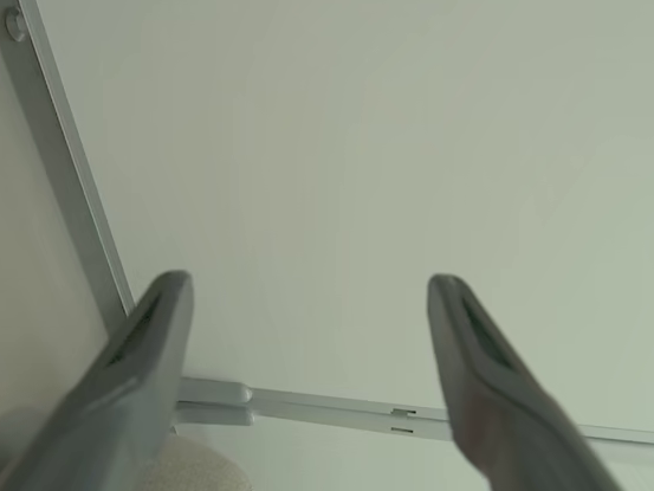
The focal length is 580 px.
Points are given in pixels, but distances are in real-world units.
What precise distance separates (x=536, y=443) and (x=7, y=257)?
2.516ft

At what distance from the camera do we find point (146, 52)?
25.06 inches

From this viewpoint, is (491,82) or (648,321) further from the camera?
(648,321)

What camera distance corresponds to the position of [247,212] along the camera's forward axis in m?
0.734

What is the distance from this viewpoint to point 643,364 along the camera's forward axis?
0.787 m

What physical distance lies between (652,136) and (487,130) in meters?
0.164

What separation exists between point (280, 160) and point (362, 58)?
0.490 feet

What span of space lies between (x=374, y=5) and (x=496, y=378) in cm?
55.9

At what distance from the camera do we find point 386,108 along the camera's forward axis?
25.22 inches

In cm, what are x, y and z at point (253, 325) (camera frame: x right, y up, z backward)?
(-10.7, -11.8, -84.4)

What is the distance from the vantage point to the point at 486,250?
0.722 meters

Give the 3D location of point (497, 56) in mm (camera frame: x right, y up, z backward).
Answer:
(169, 187, -594)

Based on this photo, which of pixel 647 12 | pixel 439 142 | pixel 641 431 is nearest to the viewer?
pixel 647 12

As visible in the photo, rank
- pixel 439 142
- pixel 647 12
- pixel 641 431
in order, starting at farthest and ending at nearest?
1. pixel 641 431
2. pixel 439 142
3. pixel 647 12

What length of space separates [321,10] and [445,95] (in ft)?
0.505

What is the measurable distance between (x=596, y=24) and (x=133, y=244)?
600mm

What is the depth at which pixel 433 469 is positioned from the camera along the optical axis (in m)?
0.965

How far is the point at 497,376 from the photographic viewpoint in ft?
0.288

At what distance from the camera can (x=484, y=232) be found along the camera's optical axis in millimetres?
710

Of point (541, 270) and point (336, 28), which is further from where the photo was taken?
point (541, 270)

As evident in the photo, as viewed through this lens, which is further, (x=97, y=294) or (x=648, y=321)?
(x=97, y=294)

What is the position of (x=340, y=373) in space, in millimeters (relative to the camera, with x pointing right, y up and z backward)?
(22, -196, -877)

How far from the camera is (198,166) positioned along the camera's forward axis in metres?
0.706
